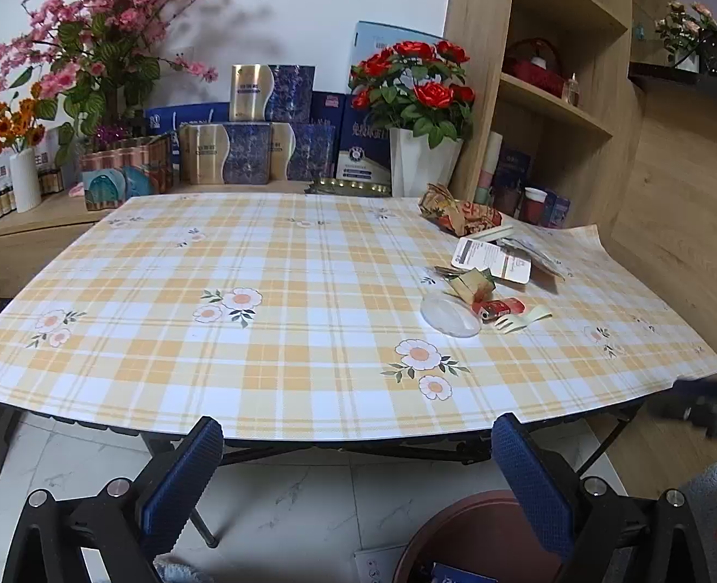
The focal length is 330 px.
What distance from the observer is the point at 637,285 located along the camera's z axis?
23.49 inches

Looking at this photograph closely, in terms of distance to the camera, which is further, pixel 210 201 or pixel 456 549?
pixel 210 201

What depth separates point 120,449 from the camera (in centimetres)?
56.4

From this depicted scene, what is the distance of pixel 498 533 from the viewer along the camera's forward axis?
1.081 feet

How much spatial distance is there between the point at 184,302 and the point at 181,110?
79.2cm

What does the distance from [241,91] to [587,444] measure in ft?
4.51

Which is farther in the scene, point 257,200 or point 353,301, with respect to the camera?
point 257,200

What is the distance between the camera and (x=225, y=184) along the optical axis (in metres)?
0.79

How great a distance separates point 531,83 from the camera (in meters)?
0.75

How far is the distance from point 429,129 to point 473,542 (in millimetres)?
714

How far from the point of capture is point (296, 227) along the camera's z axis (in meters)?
0.48

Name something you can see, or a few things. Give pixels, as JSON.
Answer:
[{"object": "grey foil pouch", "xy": [536, 256]}]

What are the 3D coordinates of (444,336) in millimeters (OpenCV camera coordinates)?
(81, 41, 303)

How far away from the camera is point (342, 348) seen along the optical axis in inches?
10.55

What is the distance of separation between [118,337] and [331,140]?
0.75 metres

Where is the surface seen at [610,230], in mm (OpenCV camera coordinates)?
(775, -208, 807)

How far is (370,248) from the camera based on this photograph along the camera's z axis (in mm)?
450

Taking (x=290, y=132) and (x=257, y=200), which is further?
(x=290, y=132)
